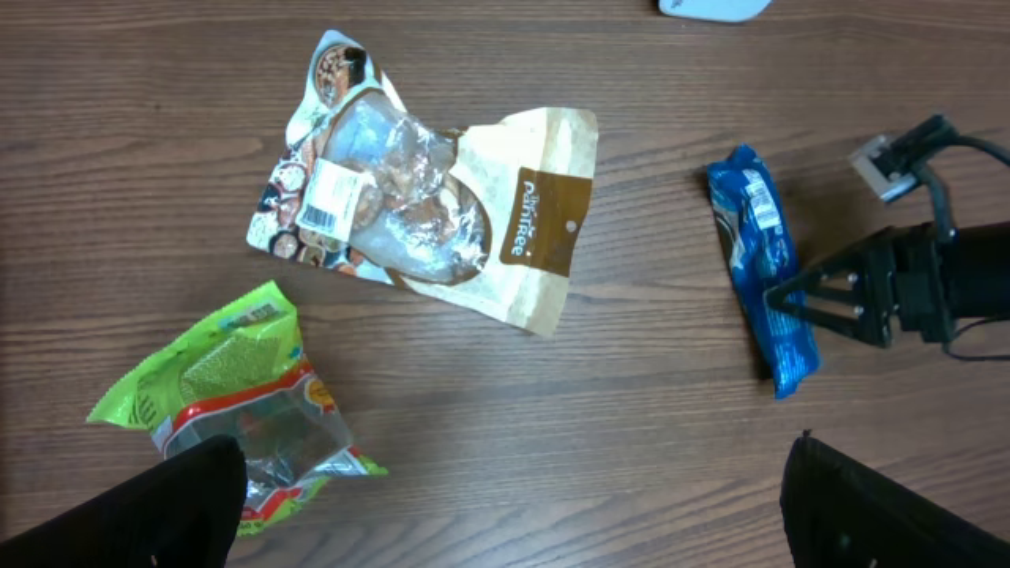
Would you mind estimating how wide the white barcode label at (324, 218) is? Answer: Close to 3.5cm.
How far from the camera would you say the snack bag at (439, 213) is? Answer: Around 35.6cm.
